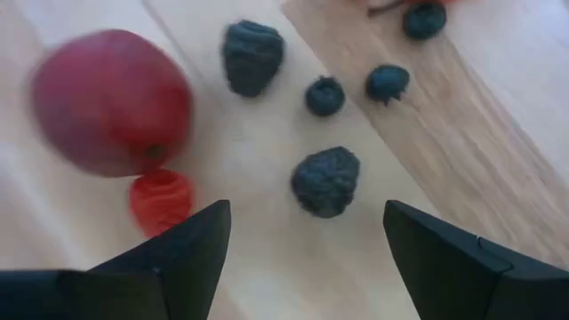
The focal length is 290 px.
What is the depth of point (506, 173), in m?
0.111
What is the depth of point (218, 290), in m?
0.115
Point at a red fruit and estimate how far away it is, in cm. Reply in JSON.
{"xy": [111, 94], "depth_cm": 7.8}
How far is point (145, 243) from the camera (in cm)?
6.9
